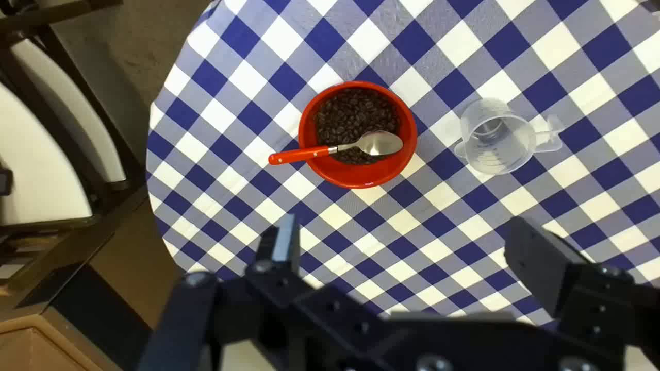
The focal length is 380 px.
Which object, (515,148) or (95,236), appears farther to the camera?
(95,236)

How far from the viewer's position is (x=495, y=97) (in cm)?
52.6

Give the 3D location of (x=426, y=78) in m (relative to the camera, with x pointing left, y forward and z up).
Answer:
(-0.134, 0.523, 0.149)

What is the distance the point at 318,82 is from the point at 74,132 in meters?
0.835

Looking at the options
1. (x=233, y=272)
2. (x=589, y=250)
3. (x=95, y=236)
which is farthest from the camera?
(x=95, y=236)

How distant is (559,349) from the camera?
77 mm

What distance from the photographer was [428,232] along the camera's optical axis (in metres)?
0.672

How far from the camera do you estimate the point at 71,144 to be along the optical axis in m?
1.026

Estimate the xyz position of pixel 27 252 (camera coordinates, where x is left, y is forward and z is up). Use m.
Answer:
(0.810, 1.016, -0.181)

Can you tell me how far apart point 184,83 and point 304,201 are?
27.2cm

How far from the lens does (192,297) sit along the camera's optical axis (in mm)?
98

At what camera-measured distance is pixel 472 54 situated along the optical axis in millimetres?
499

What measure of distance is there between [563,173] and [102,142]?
43.59 inches

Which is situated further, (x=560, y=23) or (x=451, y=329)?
(x=560, y=23)

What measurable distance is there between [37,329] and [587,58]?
137.2 cm

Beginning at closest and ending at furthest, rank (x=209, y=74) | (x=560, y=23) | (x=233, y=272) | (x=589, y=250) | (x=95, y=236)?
(x=560, y=23), (x=209, y=74), (x=589, y=250), (x=233, y=272), (x=95, y=236)

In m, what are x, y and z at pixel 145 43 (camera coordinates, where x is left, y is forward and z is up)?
(0.682, 1.405, 0.530)

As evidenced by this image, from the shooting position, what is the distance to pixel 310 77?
54.4cm

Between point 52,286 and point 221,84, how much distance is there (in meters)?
0.950

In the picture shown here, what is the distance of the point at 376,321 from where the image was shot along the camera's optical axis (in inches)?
3.37

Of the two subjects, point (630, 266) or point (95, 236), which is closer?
point (630, 266)

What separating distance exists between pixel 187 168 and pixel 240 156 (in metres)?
0.107

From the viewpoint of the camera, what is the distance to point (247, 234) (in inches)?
28.97
